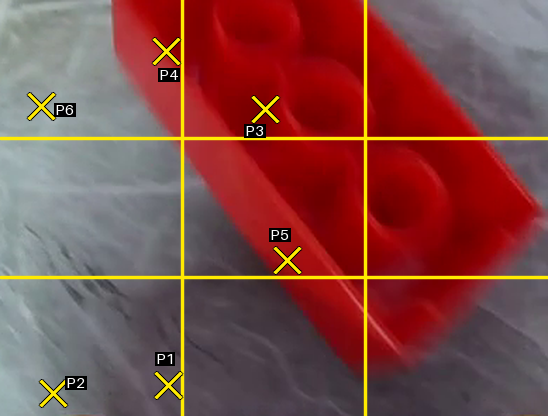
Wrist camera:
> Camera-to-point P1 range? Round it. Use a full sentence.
The picture puts point P1 at a depth of 11 centimetres.
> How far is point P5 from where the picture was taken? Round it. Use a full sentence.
In this image, the depth of point P5 is roughly 9 centimetres.
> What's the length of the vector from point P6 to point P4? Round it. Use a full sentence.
The segment joining point P6 and point P4 has a length of 4 centimetres.
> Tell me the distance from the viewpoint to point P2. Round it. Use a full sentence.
Measured from the camera, point P2 is 11 centimetres away.
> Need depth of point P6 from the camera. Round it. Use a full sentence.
The distance between the lens and point P6 is 11 centimetres.
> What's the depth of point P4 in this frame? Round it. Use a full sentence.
Point P4 lies at roughly 8 centimetres from the camera.
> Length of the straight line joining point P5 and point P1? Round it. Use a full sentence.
The segment joining point P5 and point P1 has a length of 4 centimetres.
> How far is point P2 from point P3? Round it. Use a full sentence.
The segment joining point P2 and point P3 has a length of 7 centimetres.
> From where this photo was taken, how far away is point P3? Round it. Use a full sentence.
The distance from the camera to point P3 comes out to 8 centimetres.
